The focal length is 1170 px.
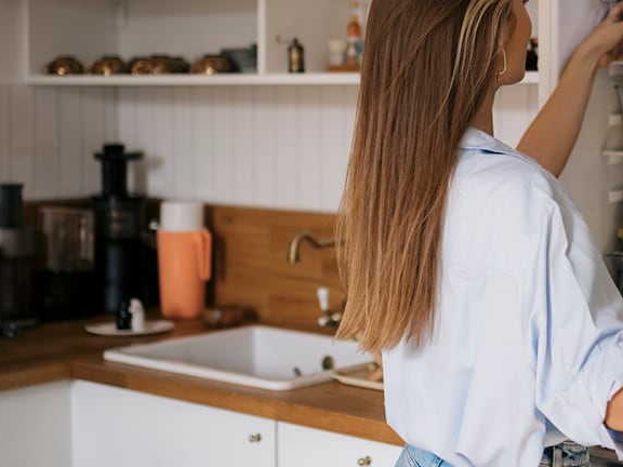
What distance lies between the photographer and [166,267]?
10.0ft

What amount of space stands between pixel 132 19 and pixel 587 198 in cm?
179

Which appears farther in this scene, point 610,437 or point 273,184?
point 273,184

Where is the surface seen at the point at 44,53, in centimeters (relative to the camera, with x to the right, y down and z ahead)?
(-71, -48, 322)

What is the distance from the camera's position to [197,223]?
3.06m

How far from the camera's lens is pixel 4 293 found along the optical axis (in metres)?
2.94

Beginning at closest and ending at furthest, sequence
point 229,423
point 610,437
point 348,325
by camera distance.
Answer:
1. point 610,437
2. point 348,325
3. point 229,423

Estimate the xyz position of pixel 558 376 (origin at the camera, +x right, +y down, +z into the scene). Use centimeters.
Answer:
(27, 16, 126)

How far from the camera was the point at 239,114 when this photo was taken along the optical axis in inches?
121

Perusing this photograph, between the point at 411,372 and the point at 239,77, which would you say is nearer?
the point at 411,372

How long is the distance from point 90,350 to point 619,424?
172 centimetres

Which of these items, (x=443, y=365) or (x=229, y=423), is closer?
(x=443, y=365)

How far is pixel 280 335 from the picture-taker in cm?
291

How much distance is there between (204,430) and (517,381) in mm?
1183

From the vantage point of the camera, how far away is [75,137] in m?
3.34

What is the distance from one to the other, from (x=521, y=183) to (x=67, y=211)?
1994 millimetres

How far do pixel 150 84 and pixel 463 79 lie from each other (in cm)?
190

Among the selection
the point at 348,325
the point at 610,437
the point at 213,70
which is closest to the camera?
the point at 610,437

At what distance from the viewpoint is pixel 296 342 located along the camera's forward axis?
2.87m

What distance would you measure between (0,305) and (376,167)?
70.0 inches

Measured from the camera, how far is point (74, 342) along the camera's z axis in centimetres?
281

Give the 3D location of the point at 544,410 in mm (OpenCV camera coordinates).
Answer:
(254, 194, 1272)

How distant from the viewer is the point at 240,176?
309 centimetres
